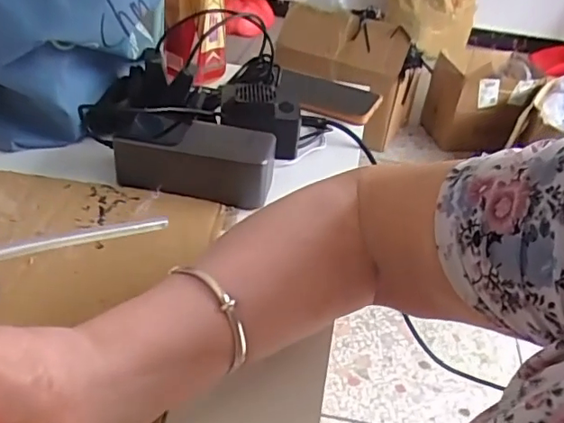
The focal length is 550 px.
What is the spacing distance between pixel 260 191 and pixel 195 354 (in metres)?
0.217

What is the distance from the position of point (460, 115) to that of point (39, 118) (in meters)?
1.952

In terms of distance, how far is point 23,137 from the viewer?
510 mm

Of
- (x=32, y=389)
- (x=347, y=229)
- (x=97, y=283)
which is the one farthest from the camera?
(x=97, y=283)

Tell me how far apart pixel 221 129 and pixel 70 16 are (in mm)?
150

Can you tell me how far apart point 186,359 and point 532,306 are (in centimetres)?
16.1

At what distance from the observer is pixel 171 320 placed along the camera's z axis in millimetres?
257

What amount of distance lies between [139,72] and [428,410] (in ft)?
3.383

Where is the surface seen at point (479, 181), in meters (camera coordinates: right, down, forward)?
(0.099, -0.015, 0.275)

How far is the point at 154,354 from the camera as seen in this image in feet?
0.817

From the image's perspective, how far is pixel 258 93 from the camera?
532 mm

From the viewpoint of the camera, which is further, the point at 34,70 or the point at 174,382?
the point at 34,70

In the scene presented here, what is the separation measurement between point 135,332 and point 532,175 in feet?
0.639

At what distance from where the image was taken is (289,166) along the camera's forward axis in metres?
0.535

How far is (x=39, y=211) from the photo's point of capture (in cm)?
43.4

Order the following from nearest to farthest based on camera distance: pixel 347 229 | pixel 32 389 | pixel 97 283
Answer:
pixel 32 389 → pixel 347 229 → pixel 97 283

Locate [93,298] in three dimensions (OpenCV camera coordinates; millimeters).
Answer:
(-124, 57, 360)

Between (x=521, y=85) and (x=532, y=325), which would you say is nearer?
(x=532, y=325)

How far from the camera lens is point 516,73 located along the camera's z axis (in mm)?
2122

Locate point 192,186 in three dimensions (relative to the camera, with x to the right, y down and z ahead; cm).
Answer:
(-7.5, -2.1, 46.0)

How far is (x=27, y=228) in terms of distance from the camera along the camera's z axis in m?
0.416

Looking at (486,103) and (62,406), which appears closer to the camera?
(62,406)

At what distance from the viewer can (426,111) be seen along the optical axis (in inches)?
90.78
